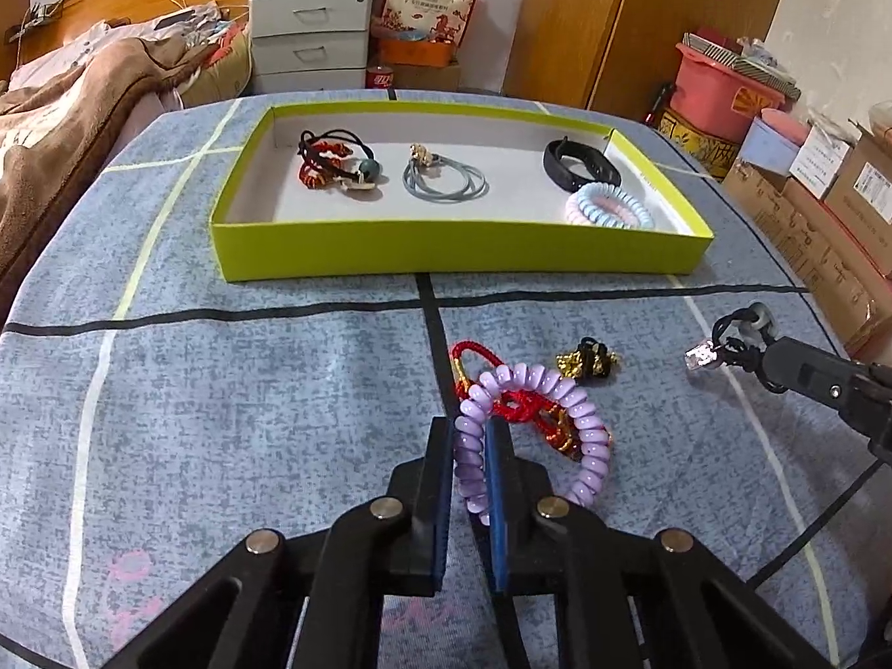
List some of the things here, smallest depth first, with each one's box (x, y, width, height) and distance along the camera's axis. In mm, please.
- red braided bracelet: [450, 340, 131, 122]; 144 mm
- black cord bracelet: [711, 307, 77, 87]; 148 mm
- red braided bracelet: [298, 142, 55, 48]; 220 mm
- black cord bracelet: [298, 129, 83, 57]; 227 mm
- gray cord bracelet: [403, 144, 86, 59]; 250 mm
- black cord bracelet: [543, 137, 78, 56]; 278 mm
- pink plastic bucket: [670, 43, 116, 99]; 775 mm
- cardboard box: [388, 61, 73, 31]; 1339 mm

